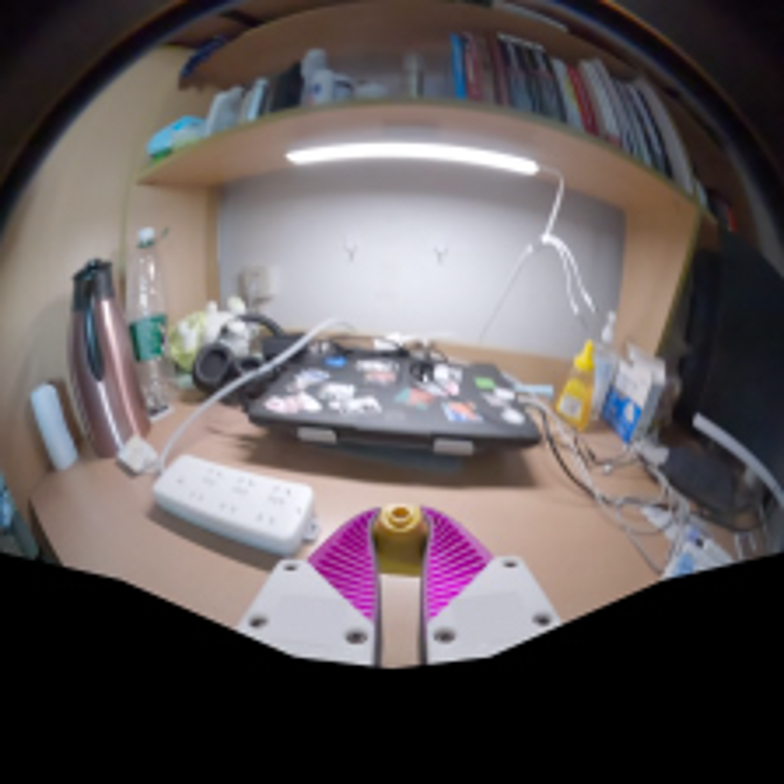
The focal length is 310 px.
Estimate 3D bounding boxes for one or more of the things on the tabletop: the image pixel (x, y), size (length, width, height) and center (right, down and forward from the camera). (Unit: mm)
white power strip: [239, 505]; [180, 70, 31]; [-160, 114, 259] mm

